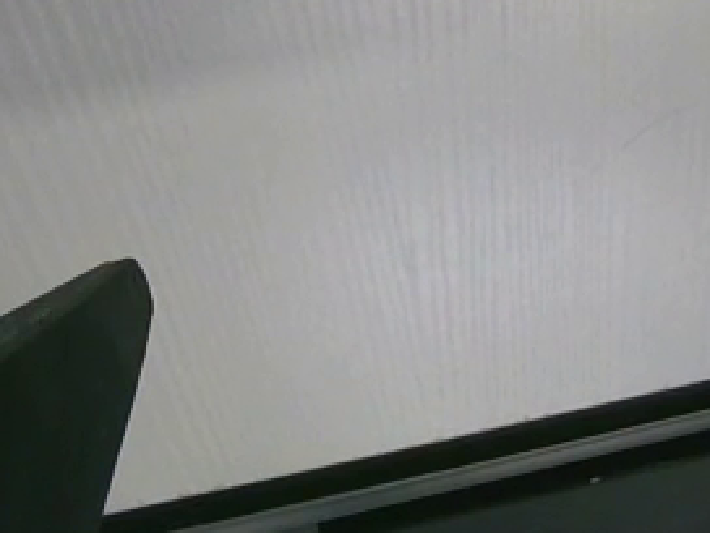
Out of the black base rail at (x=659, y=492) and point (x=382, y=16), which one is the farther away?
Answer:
The black base rail at (x=659, y=492).
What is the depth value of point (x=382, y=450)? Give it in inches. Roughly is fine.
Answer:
14 inches.
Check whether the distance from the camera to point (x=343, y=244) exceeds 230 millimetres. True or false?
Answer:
True.
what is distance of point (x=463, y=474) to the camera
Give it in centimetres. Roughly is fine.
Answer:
36 centimetres.
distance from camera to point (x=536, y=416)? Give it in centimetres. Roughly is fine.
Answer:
35 centimetres.
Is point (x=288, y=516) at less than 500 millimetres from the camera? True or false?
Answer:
True.
